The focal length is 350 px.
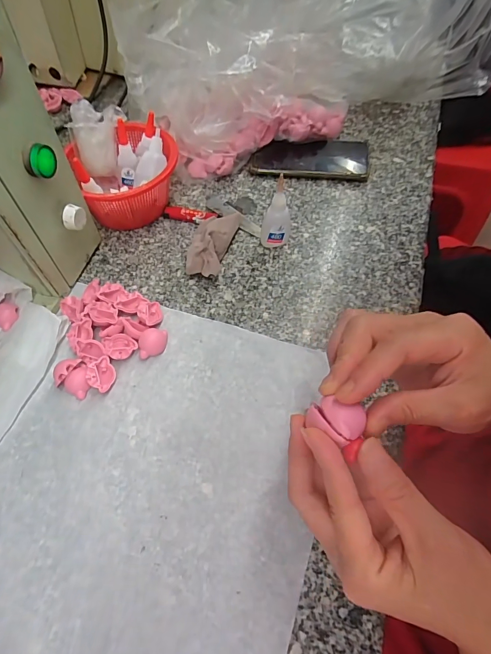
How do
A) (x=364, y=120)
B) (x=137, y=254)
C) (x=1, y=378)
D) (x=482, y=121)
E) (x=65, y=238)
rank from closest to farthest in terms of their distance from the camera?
(x=1, y=378) → (x=65, y=238) → (x=137, y=254) → (x=364, y=120) → (x=482, y=121)

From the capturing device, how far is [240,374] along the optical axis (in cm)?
36.0

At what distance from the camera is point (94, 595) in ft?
0.81

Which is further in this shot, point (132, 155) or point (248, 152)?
point (248, 152)

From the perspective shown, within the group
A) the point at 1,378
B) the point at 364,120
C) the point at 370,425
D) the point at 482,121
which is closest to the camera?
the point at 370,425

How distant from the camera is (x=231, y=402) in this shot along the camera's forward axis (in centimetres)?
34.2

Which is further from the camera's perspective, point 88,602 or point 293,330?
point 293,330

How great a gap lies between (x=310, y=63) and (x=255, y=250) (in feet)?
1.02

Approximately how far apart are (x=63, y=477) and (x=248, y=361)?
0.21 m

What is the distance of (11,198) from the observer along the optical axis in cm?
29.7

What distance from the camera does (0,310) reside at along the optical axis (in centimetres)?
35.7

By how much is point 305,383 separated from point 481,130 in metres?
1.00

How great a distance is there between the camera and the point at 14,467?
29.6cm

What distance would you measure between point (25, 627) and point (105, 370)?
0.22 m

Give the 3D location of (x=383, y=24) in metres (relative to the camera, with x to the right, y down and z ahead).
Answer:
(0.182, -0.411, 0.548)

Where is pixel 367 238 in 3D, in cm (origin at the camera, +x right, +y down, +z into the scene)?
(14.6, -10.7, 47.3)

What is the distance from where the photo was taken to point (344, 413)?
0.20 m

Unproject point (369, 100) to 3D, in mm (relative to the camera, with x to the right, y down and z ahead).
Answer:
(191, -358, 626)

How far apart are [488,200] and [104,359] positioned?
1100 mm

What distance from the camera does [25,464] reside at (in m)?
0.30

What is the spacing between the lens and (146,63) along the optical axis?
483 millimetres

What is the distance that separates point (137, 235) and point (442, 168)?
85.6cm

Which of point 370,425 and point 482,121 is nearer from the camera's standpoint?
point 370,425
